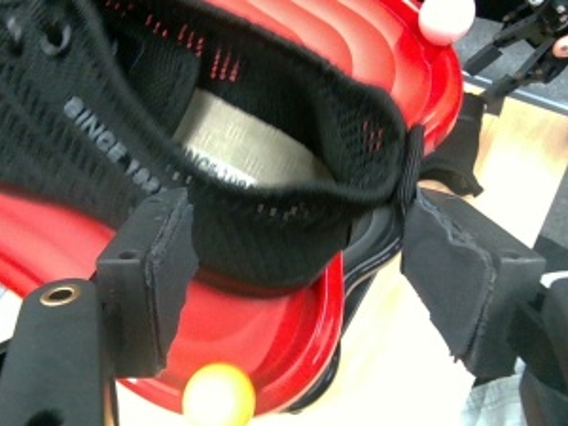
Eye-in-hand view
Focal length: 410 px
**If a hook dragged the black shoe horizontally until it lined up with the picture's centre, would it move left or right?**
right

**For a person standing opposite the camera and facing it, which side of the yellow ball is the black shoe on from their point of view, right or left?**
right

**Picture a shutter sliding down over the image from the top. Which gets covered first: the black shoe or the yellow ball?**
the black shoe

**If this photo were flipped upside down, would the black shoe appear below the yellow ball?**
yes

